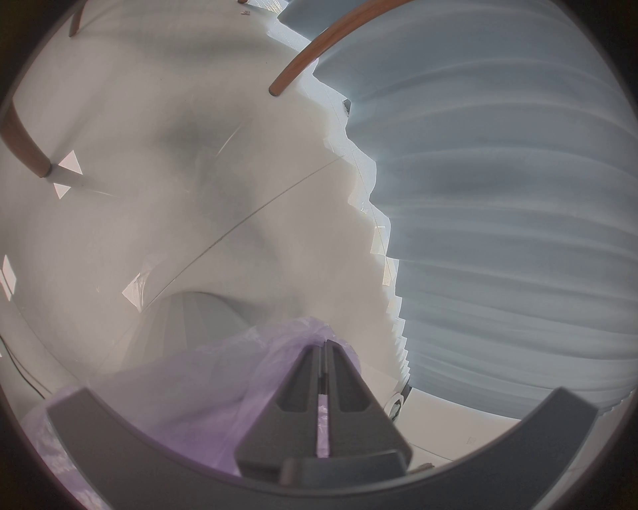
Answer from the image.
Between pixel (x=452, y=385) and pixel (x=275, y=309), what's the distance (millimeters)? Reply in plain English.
Approximately 1470 mm.

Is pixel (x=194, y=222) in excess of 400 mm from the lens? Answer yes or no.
No

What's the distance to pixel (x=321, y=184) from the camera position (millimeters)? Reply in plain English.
I'd say 393 mm.

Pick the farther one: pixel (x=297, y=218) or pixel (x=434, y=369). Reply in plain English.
Pixel (x=434, y=369), by depth.

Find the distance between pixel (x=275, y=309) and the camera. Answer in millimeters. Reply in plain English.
Pixel (x=275, y=309) sits about 347 mm away.

